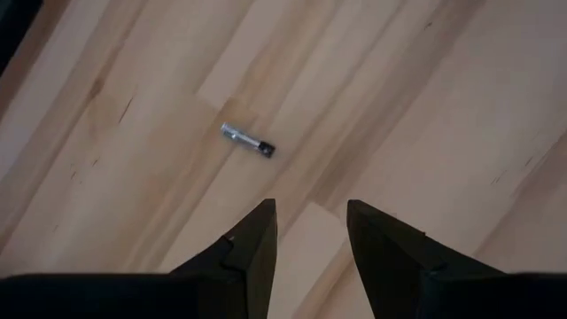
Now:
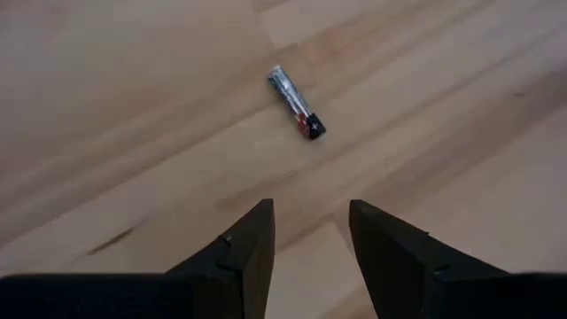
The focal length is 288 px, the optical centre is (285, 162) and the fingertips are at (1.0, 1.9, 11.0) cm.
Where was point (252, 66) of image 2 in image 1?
[209, 130]
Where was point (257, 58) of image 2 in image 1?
[209, 123]
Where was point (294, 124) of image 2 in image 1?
[255, 152]
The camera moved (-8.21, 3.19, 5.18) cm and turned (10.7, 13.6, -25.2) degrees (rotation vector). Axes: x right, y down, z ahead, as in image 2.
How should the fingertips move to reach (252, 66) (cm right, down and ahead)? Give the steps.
Match in image 1: (209, 130)
Lens distortion: small
With the camera's turn undone = (209, 130) rotated by (-10.7, -13.6, 25.2) degrees = (145, 135)
Shift in x = 145 - 252 = -107 px
Pixels from centre = 145 - 285 = -140 px
Depth = (focal length * move right - pixels from centre * move ahead) / shift = (288 * (-8.21) - (-140) * 5.18) / (-107) = (-2364.48 - (-725.2)) / (-107) = -1639.28 / (-107) = 15.3 cm
Right of the camera = (x - centre x) * depth / focal length = (252 - 285) * 15.3 / 288 = -1.8 cm
Down from the camera = (y - centre y) * depth / focal length = (66 - 162) * 15.3 / 288 = -5.1 cm
From the fingertips = (right, down, depth) - fingertips = (-1.8, -5.1, 15.3) - (1.0, 1.9, 11.0) = (-2.8, -7.0, 4.3) cm
Would the fingertips close on that exact spot? no
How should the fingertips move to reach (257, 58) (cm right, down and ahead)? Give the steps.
Match in image 1: (209, 123)
Lens distortion: small
With the camera's turn undone = (209, 123) rotated by (-10.7, -13.6, 25.2) degrees = (149, 128)
Shift in x = 149 - 257 = -108 px
Pixels from centre = 149 - 285 = -136 px
Depth = (focal length * move right - pixels from centre * move ahead) / shift = (288 * (-8.21) - (-136) * 5.18) / (-108) = (-2364.48 - (-704.48)) / (-108) = -1660 / (-108) = 15.4 cm
Right of the camera = (x - centre x) * depth / focal length = (257 - 285) * 15.4 / 288 = -1.5 cm
Down from the camera = (y - centre y) * depth / focal length = (58 - 162) * 15.4 / 288 = -5.6 cm
From the fingertips = (right, down, depth) - fingertips = (-1.5, -5.6, 15.4) - (1.0, 1.9, 11.0) = (-2.5, -7.5, 4.4) cm
Would the fingertips close on that exact spot? no
